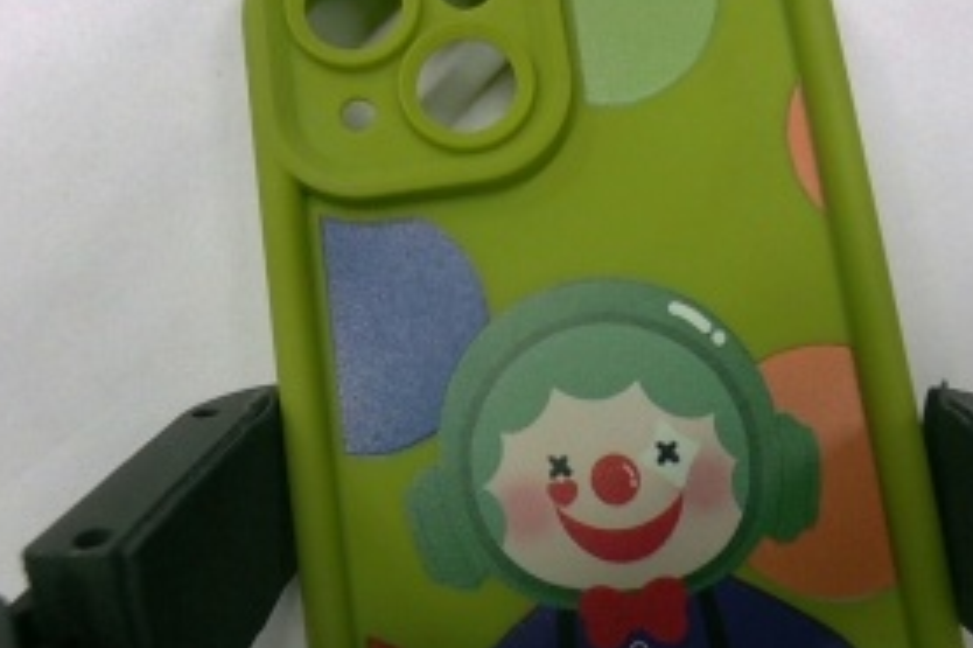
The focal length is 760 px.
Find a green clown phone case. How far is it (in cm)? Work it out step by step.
Position in the image: (628, 600)
Edges: (286, 408), (898, 340)
Size in pixels = sqrt((898 - 286)^2 + (408 - 340)^2) = 616 px
Actual size ≈ 7.0 cm
Depth = focal length * actual size / size in pixels = 760 * 7.0 / 616 = 8.6 cm
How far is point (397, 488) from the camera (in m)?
0.085
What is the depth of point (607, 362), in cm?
8.6
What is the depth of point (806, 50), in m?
0.090
